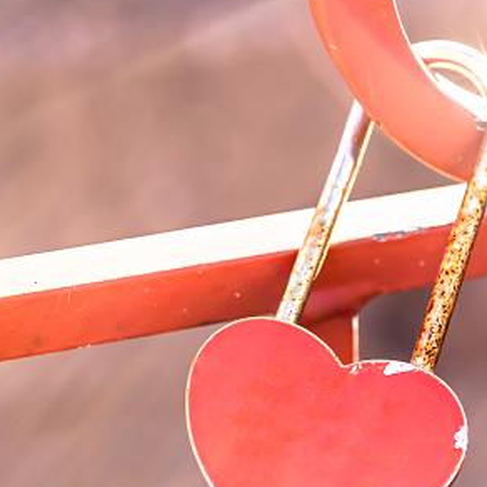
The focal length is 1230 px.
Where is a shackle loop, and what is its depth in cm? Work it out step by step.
Pixel: (472, 189)
Endpoints: (432, 369), (479, 52)
Span in pixels = sqrt((479 - 432)^2 + (369 - 52)^2) = 320 px
Physical span ≈ 5.8 cm
Depth = focal length * physical span / span in pixels = 1230 * 5.8 / 320 = 22.3 cm
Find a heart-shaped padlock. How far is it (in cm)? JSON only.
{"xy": [337, 414], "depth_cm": 20.6}
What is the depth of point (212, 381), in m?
0.210
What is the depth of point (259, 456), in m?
0.202
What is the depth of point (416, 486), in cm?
19.6
